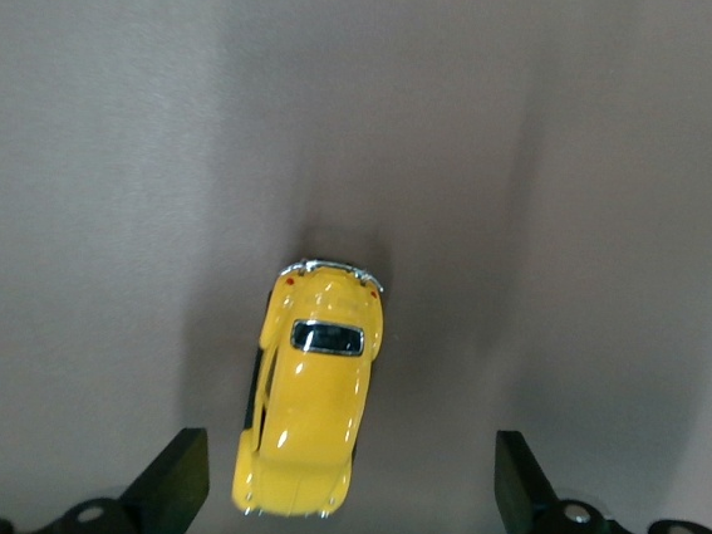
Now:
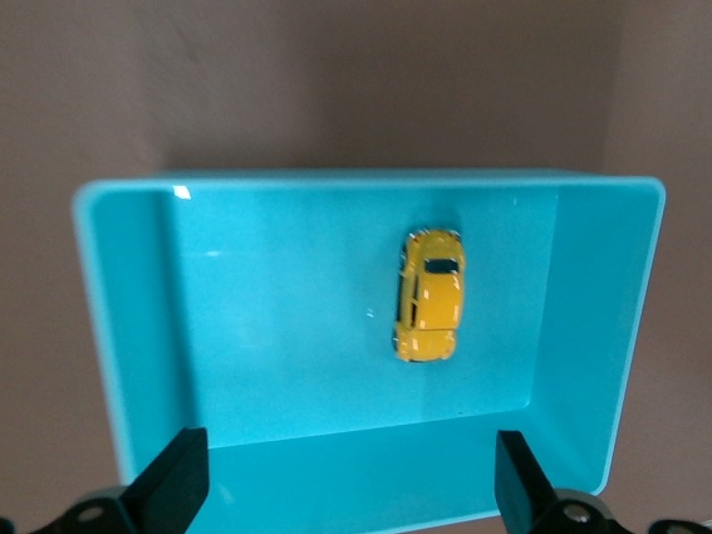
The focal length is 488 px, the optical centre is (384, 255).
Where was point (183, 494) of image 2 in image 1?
on the gripper
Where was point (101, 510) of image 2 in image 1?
on the gripper
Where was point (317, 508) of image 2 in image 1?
out of view
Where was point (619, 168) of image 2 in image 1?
out of view
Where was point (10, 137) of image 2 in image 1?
out of view
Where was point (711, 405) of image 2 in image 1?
out of view
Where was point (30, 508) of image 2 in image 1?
out of view
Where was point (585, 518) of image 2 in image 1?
on the gripper
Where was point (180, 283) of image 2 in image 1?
out of view
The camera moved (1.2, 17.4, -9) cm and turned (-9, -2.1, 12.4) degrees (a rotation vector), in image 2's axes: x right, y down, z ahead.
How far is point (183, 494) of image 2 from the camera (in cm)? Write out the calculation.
In image 1: it moves with the camera, so can't triangulate
Depth by eye ≈ 13.3 cm
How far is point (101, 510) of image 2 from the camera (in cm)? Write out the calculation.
In image 1: it moves with the camera, so can't triangulate
Depth by eye ≈ 10.5 cm
